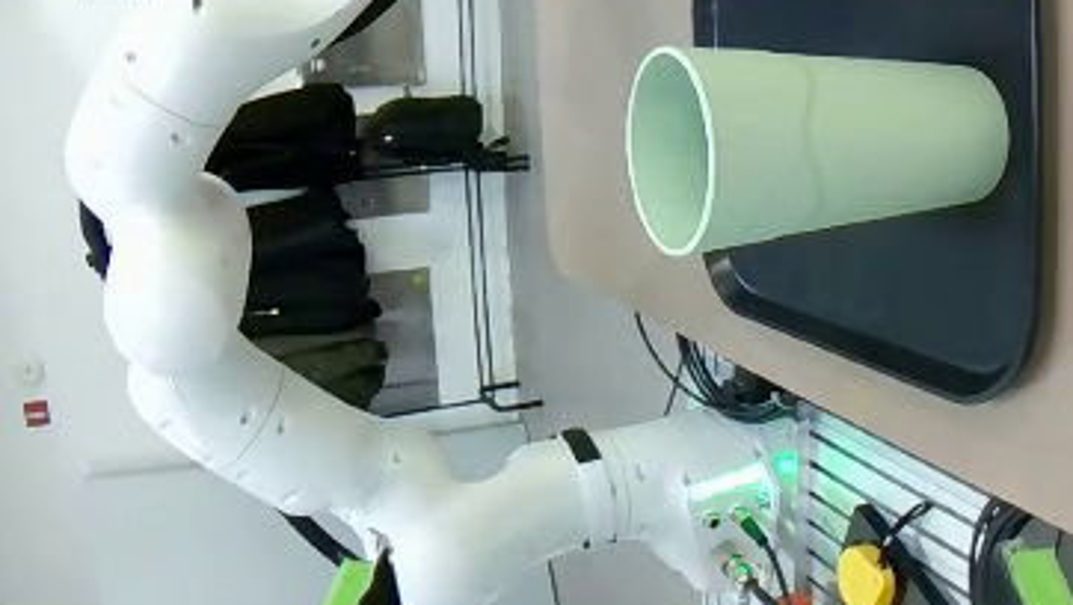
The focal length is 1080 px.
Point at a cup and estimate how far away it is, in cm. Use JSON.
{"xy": [754, 143], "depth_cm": 40.9}
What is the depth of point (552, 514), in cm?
93.9
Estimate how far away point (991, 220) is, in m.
0.49
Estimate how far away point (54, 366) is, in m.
3.83
